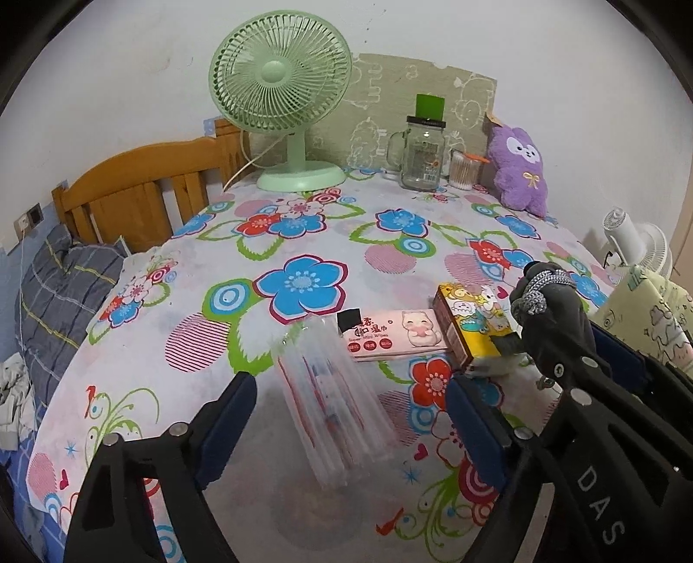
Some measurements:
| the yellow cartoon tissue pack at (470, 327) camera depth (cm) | 16.2 |
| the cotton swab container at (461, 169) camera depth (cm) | 47.0 |
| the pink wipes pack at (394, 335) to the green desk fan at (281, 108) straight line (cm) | 35.2 |
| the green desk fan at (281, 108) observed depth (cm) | 30.1 |
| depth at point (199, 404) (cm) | 14.3 |
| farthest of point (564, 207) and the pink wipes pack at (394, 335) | point (564, 207) |
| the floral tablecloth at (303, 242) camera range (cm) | 29.1 |
